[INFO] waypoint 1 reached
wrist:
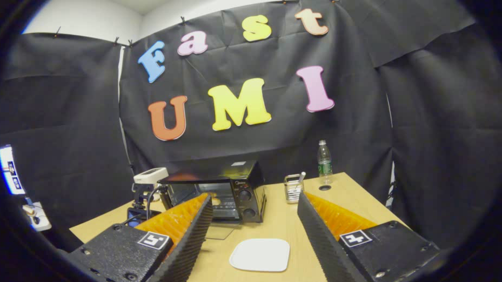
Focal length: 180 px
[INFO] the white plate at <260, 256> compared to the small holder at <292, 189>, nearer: The white plate
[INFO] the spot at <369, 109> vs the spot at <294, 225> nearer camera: The spot at <294, 225>
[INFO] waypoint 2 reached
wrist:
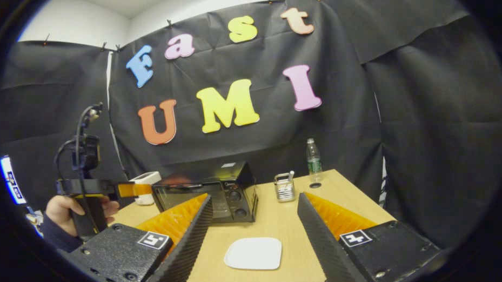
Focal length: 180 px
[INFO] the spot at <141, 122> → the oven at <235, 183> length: 102.3 centimeters
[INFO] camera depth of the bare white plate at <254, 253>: 36.1 centimeters
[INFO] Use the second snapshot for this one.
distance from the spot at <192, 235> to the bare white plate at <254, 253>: 37.4 centimeters
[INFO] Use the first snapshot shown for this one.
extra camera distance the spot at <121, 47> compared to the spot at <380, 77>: 26.8 centimeters
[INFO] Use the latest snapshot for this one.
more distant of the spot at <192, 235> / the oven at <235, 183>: The oven at <235, 183>
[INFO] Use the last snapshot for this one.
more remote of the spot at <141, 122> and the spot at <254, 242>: The spot at <141, 122>
